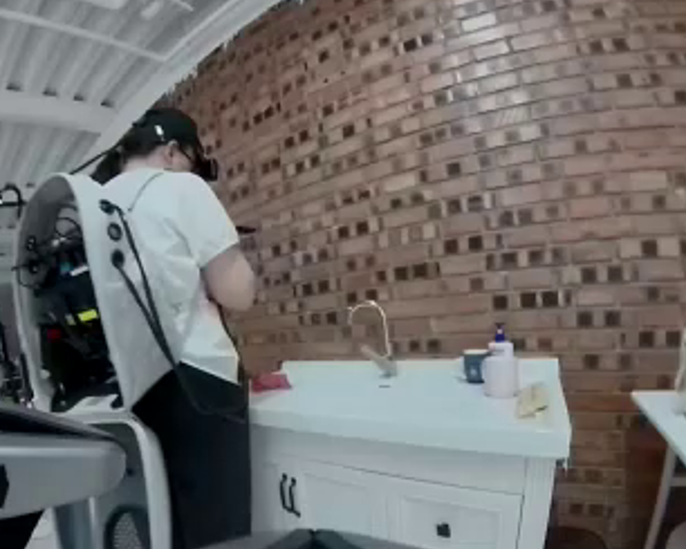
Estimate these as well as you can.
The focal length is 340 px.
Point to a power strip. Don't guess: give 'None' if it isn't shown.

None

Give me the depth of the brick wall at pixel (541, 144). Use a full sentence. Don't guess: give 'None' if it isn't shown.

The brick wall at pixel (541, 144) is at a depth of 0.918 m.

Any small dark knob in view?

Yep

